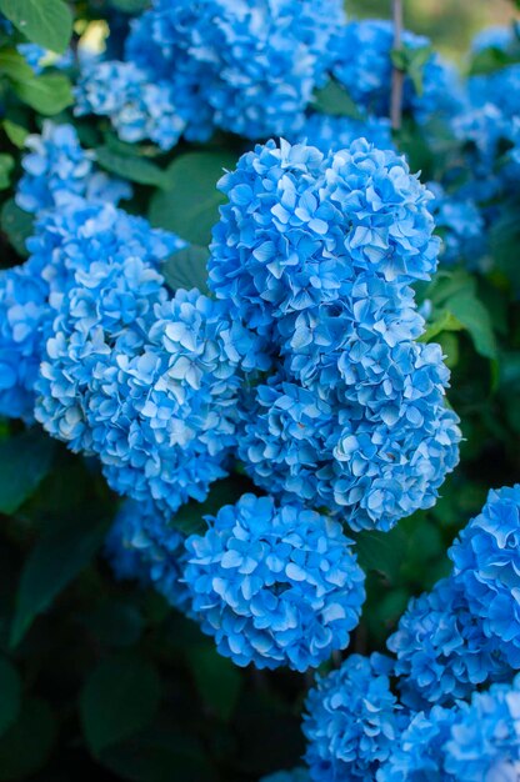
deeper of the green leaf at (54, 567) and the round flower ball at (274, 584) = the green leaf
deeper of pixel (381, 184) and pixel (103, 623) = pixel (103, 623)
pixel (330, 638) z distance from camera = 1122 mm
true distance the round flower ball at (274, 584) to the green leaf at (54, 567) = 361 mm
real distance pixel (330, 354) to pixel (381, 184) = 124 mm
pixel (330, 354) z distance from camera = 1077 mm
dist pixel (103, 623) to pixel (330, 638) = 474 mm
